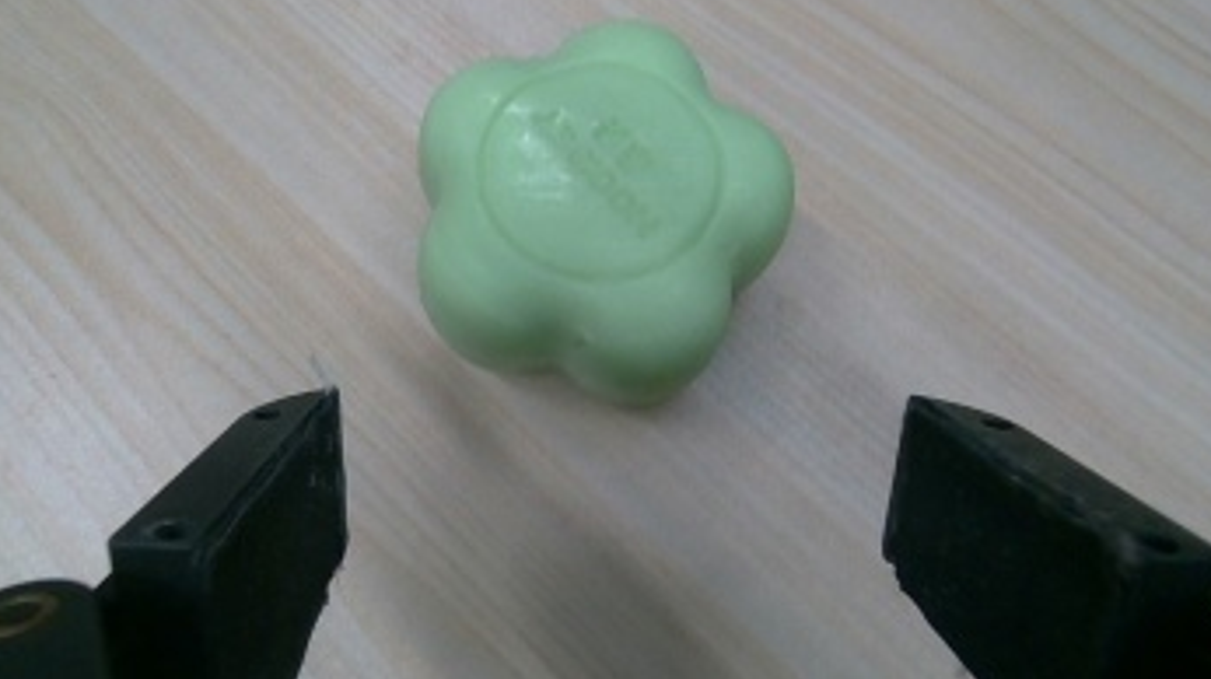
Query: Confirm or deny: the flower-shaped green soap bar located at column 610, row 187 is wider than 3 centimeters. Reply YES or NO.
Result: YES
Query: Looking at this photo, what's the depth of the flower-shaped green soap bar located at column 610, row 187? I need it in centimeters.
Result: 12.0 centimeters
